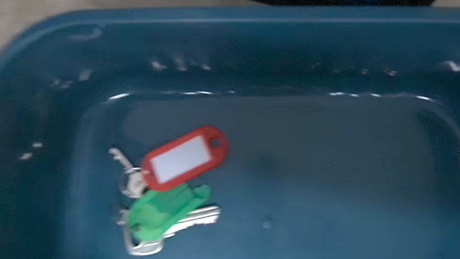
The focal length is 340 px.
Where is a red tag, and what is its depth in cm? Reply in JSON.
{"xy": [185, 158], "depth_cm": 18.6}
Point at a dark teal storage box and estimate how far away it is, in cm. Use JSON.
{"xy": [433, 172], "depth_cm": 18.0}
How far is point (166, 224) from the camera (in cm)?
18.4
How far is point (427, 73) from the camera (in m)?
0.165
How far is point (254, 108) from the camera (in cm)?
19.1
